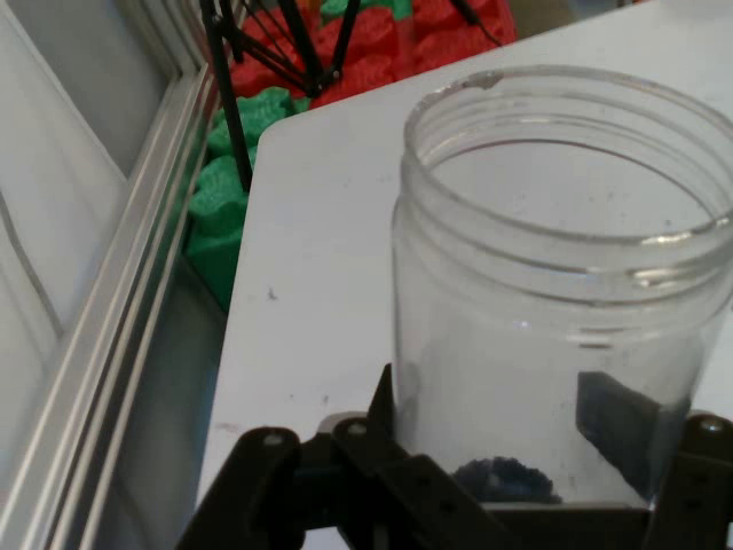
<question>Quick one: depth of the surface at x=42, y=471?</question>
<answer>53.4 cm.</answer>
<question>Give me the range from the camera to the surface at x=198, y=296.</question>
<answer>Roughly 91.9 cm from the viewpoint.</answer>
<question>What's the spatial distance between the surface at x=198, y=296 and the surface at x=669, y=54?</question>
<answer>About 61.6 cm apart.</answer>
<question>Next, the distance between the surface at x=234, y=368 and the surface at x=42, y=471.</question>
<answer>I'd say 16.5 cm.</answer>
